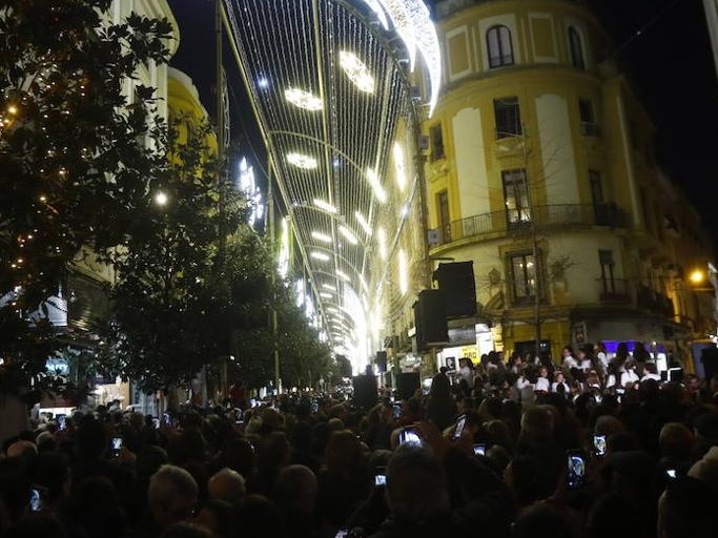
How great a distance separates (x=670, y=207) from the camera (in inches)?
2179

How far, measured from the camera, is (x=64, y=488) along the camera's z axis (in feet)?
17.7

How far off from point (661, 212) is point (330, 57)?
86.0 ft

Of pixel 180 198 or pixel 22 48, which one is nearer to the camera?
pixel 22 48

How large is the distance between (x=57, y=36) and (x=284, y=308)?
31638 mm

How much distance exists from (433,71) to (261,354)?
49.8 feet

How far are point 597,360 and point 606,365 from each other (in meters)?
1.61

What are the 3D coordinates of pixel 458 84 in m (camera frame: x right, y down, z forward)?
(5.88, -10.87, 41.41)

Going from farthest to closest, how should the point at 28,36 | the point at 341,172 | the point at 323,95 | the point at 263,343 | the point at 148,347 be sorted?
the point at 341,172, the point at 323,95, the point at 263,343, the point at 148,347, the point at 28,36

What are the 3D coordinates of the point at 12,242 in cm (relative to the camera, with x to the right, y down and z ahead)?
(-375, -29, 759)

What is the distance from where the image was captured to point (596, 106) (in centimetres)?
4164

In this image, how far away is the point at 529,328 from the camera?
37707 millimetres

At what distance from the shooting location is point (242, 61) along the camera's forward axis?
4713 cm

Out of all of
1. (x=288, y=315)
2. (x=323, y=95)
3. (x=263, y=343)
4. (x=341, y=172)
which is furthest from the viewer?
(x=341, y=172)

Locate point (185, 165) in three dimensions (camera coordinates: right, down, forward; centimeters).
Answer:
(-329, -196, 1331)

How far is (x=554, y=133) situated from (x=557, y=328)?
11.1 m

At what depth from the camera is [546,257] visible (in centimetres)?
3829

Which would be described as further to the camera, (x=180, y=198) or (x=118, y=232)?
(x=180, y=198)

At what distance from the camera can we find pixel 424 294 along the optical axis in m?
15.8

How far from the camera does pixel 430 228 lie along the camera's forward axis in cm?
4329

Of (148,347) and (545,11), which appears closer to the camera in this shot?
(148,347)

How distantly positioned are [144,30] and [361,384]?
36.6 feet

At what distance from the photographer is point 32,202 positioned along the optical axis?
7.49 m
